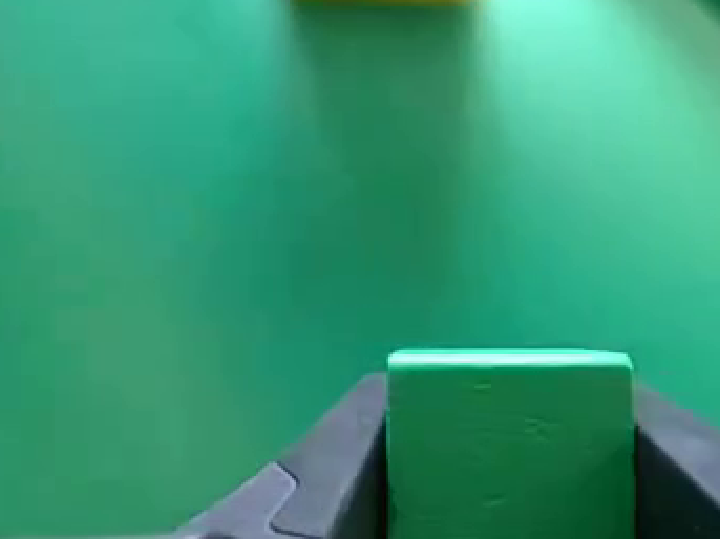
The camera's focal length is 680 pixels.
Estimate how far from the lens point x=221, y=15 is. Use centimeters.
about 22.0 cm

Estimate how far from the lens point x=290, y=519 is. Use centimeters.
about 6.3 cm

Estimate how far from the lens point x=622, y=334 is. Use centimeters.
about 17.9 cm

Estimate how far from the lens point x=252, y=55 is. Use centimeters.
about 21.5 cm

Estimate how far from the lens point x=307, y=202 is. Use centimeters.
about 19.5 cm

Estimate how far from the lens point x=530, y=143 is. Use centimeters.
about 20.3 cm

